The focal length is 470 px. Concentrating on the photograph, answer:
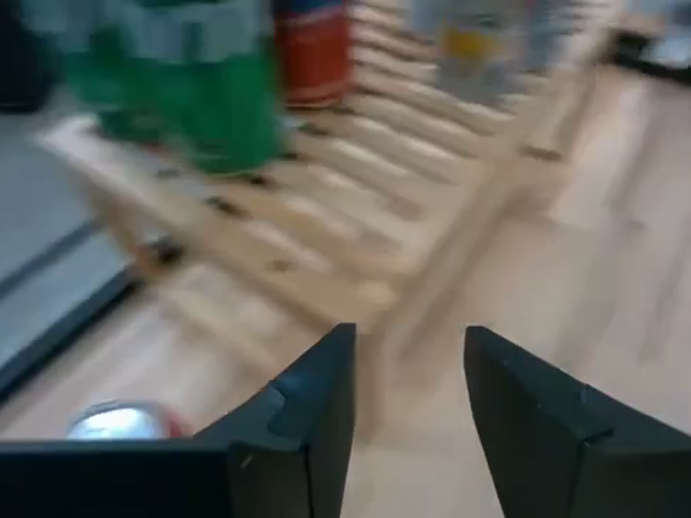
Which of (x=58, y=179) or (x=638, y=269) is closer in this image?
(x=638, y=269)

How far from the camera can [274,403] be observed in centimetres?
6.8

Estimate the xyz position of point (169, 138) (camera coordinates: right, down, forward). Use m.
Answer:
(-0.095, -0.065, 0.257)

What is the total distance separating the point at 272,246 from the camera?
0.234 meters

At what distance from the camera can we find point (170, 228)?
0.822 feet

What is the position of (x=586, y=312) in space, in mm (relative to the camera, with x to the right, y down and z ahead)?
(210, 47, 393)

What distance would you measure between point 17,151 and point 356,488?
2.173m

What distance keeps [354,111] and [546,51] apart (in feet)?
0.493

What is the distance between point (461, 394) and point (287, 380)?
0.307 m

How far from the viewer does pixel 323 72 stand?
11.39 inches

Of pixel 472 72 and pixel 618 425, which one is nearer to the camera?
pixel 618 425

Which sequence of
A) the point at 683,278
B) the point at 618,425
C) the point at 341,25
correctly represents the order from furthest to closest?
1. the point at 683,278
2. the point at 341,25
3. the point at 618,425

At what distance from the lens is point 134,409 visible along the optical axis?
236 mm

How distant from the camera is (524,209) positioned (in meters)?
0.473

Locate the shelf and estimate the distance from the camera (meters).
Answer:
(336, 216), 0.248 meters

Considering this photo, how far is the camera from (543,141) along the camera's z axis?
1.703 ft

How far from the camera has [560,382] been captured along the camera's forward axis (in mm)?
73

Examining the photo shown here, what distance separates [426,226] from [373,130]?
0.278 ft
